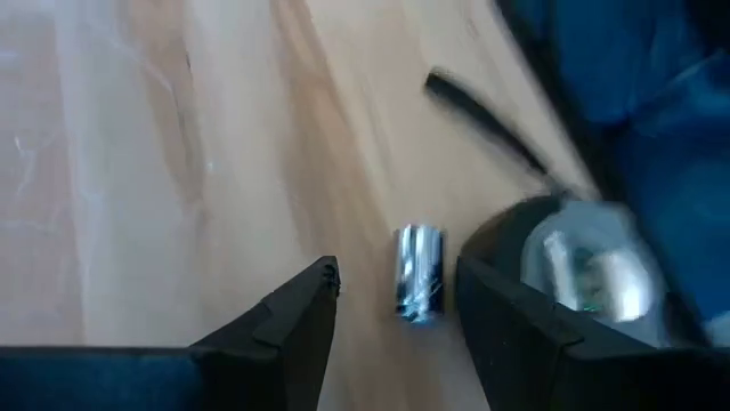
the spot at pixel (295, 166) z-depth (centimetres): 12.8
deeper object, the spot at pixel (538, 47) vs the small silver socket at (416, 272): spot at pixel (538, 47)
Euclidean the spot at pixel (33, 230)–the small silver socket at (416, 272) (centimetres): 10.8
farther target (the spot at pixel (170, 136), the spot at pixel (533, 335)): spot at pixel (170, 136)
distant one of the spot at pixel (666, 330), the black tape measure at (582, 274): spot at pixel (666, 330)
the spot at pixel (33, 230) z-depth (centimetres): 10.0
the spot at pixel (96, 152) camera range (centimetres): 11.2
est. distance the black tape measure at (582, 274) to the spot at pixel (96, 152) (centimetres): 14.9
